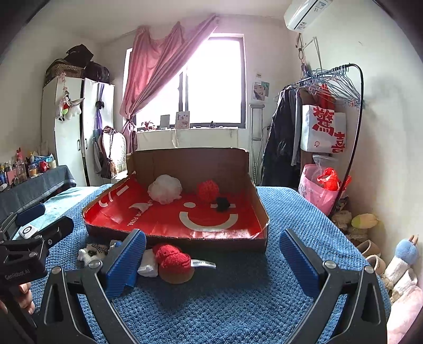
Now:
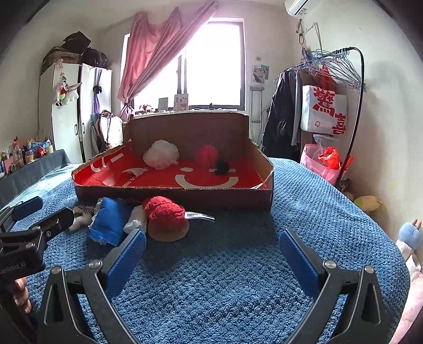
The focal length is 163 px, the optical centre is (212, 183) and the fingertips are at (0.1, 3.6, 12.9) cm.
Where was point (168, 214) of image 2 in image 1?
[177, 265]
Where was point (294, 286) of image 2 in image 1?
[278, 321]
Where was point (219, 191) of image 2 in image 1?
[220, 241]
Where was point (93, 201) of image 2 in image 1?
[105, 240]
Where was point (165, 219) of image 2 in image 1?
[174, 268]
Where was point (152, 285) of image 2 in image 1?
[167, 320]
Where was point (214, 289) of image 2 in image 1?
[215, 323]
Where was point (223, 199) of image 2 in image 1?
[223, 246]
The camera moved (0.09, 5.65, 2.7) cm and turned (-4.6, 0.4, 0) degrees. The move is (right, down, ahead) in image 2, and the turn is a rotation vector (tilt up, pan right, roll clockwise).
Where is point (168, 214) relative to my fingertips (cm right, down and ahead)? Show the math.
Same point in image 1: (177, 265)
Lens distortion: too large to triangulate
Estimated depth ≈ 17.0 cm
Right of the camera ≈ -4.8 cm
Down from the camera ≈ 3.4 cm
Offset = (right, down, depth) - fingertips = (-4.8, 3.4, 17.0) - (0.1, 3.6, 12.9) = (-4.9, -0.2, 4.1) cm
Between the fingers? no
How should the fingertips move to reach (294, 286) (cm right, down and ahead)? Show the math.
Same point in image 1: (278, 321)
Lens distortion: too large to triangulate
Estimated depth ≈ 11.5 cm
Right of the camera ≈ 7.7 cm
Down from the camera ≈ 9.6 cm
Offset = (right, down, depth) - fingertips = (7.7, 9.6, 11.5) - (0.1, 3.6, 12.9) = (7.6, 6.0, -1.4) cm
Between the fingers? no
